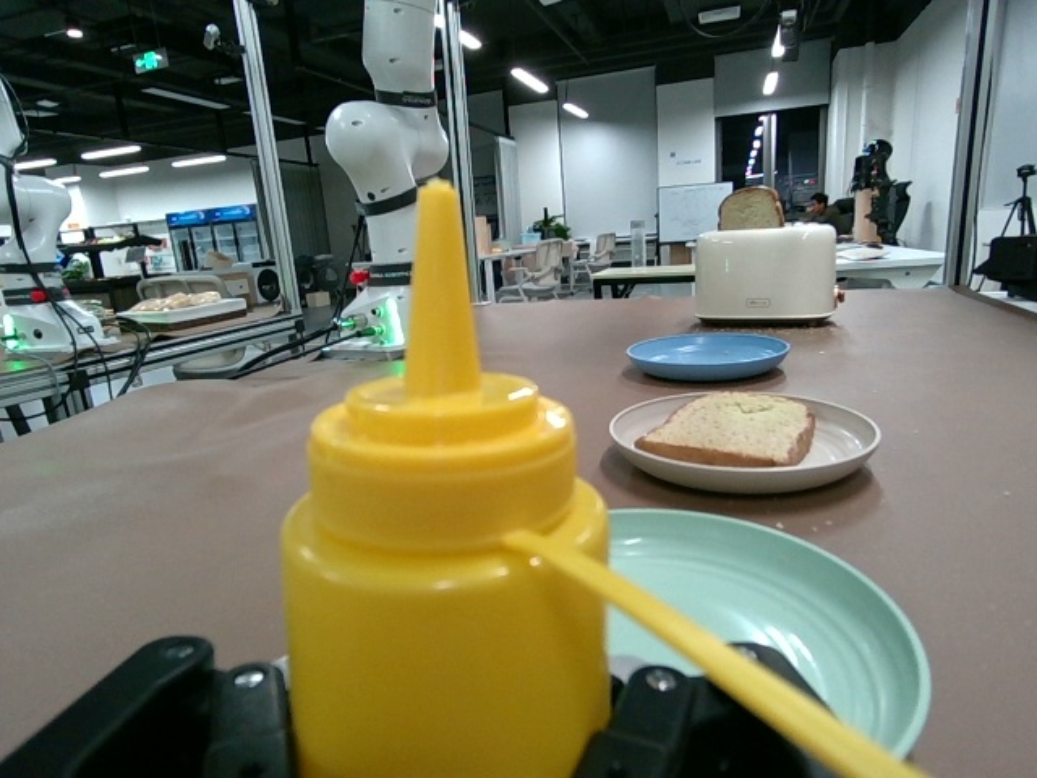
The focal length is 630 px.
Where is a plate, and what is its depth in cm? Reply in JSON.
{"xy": [751, 582], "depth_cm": 30.3}
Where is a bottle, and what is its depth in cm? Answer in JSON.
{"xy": [448, 657], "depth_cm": 8.1}
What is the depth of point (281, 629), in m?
0.308
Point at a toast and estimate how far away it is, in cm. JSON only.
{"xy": [725, 428], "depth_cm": 49.3}
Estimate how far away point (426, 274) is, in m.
0.087
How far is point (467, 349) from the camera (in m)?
0.089
